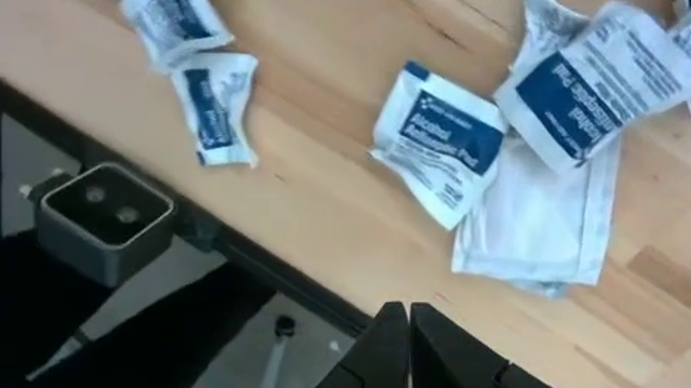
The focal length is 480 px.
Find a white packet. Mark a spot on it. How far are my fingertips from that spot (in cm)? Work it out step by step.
Where the fingertips would meet: at (418, 328), depth ≈ 10.9 cm
White packet: at (441, 128), depth ≈ 17.9 cm
Ahead = object depth − fingertip depth = 17.9 − 10.9 = 7.0 cm
Right of the fingertips ≈ 1.5 cm
Down from the fingertips ≈ -6.2 cm
Straight-line distance = √(ahead² + right² + down²) = √(7.0² + 1.5² + (-6.2)²) = 9.5 cm
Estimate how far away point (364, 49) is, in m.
0.182
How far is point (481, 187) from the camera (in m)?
0.186
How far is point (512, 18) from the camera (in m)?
0.161
